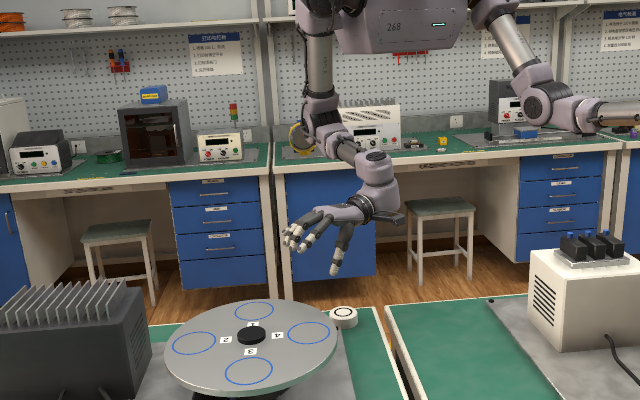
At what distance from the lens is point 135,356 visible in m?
0.955

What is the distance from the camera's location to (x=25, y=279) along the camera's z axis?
282.5cm

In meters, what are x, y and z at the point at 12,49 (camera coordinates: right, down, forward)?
(-1.775, -0.869, 3.149)

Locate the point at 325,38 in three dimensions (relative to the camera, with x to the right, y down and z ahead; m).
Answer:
(0.013, -0.368, 1.245)

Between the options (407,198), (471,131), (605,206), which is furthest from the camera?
(407,198)

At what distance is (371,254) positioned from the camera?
2.928 metres

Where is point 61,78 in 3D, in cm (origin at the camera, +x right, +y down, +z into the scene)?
(-152.2, -71.6, 321.3)

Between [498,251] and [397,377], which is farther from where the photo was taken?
[498,251]

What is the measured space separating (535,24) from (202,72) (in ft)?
6.697

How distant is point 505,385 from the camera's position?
3.071ft

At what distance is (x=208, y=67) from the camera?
325.5 centimetres

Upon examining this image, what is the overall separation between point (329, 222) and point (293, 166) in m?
1.691

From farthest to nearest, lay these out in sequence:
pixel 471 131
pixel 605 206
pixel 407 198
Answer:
pixel 407 198 → pixel 471 131 → pixel 605 206

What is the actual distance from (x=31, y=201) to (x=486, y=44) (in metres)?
2.769

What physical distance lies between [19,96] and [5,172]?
0.696m

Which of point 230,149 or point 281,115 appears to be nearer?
point 230,149

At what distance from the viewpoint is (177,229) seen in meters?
2.810

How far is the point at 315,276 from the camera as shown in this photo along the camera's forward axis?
9.644 ft

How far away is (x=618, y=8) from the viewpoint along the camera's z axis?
10.950 ft

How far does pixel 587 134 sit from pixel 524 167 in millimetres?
399

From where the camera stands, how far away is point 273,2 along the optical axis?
10.443ft

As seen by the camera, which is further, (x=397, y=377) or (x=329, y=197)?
(x=329, y=197)

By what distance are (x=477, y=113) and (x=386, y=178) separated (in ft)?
8.160
